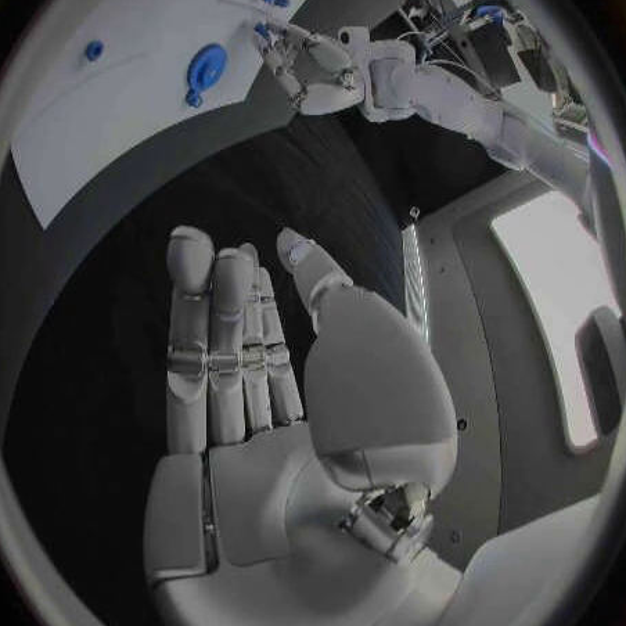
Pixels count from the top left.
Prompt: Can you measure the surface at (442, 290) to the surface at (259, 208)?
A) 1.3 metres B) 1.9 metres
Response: B) 1.9 metres

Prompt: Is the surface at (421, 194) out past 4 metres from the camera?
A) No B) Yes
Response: A) No

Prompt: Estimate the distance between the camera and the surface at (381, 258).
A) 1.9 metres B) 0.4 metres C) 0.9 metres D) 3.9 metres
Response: A) 1.9 metres

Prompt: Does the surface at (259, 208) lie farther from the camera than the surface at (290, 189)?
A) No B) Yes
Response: A) No

